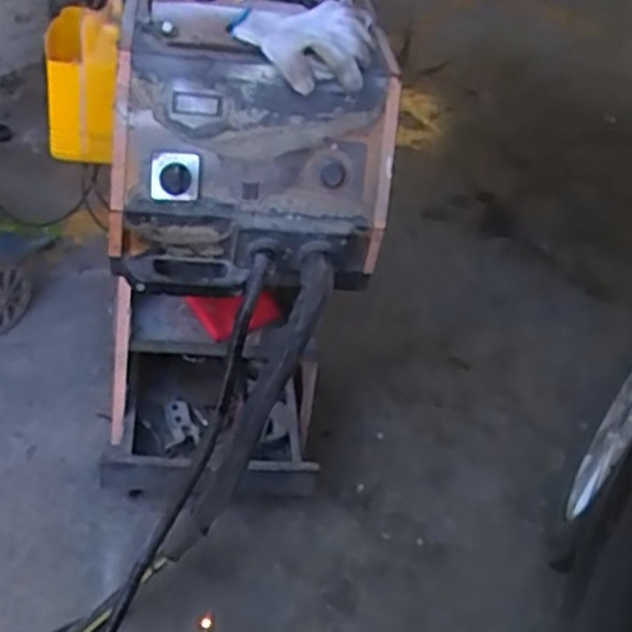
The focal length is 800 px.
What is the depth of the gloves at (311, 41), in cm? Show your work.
Edge pixels: (232, 36), (372, 37)
Actual size ≈ 18.4 cm
Size in the image = √((372 − 232)² + (37 − 36)²) = 140 px
Distance from the camera = focal length × actual size / size in the image = 800 × 18.4 / 140 = 105.1 cm
